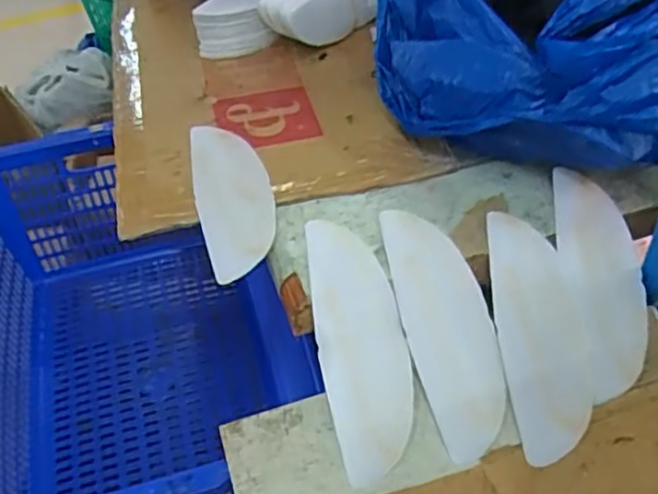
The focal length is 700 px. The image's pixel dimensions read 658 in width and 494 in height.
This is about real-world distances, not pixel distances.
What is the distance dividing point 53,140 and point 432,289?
67.6cm

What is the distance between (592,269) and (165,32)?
62.1 cm

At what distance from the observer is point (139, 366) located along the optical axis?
3.331ft

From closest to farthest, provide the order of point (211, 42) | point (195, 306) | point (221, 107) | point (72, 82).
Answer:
1. point (221, 107)
2. point (211, 42)
3. point (195, 306)
4. point (72, 82)

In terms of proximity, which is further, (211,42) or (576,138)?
(211,42)

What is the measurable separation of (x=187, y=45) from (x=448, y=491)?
24.43 inches

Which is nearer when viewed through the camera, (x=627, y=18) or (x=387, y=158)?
(x=627, y=18)

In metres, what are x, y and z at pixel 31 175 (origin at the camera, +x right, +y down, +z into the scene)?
(-0.444, -0.107, 1.043)

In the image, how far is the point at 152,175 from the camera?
26.91 inches

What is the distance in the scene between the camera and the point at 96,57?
151.2cm

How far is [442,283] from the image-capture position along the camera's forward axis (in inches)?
22.54

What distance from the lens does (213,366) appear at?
97.4 cm

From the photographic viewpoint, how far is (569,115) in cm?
55.9

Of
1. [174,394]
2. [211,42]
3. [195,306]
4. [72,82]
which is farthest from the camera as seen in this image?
[72,82]

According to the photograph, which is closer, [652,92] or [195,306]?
[652,92]

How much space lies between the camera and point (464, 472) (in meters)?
0.510

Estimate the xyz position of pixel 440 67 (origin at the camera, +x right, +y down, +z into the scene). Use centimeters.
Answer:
(9.8, -15.9, 61.8)

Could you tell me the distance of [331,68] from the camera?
2.681 ft

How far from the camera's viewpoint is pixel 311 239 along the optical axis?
0.582 m

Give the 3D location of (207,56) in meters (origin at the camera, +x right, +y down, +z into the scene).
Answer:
(-0.148, -0.232, 0.849)

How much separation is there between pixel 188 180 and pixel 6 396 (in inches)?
21.30

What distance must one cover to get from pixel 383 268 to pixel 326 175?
5.27 inches

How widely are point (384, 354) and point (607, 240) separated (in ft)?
0.727
